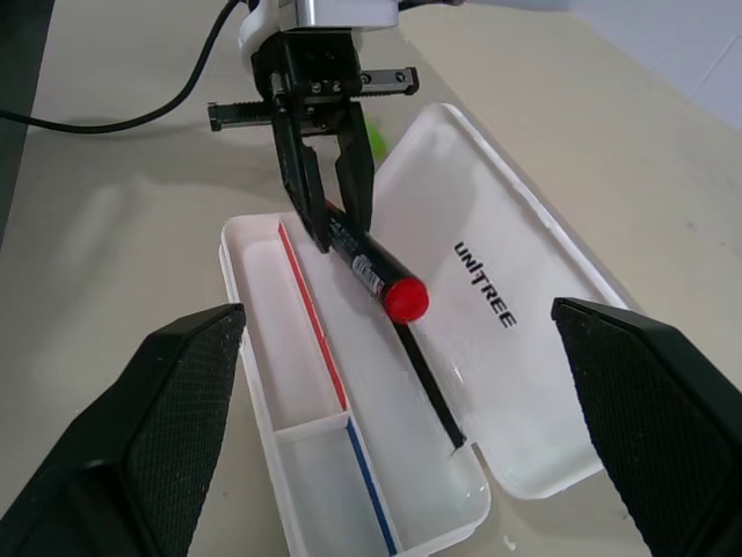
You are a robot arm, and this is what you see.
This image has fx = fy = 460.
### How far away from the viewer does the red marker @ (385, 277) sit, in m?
That's 0.213m.

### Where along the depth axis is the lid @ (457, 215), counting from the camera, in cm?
I'd estimate 25.4cm.

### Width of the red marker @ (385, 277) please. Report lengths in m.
Just about 0.019m.

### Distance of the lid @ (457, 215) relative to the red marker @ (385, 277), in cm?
They're about 6.8cm apart.

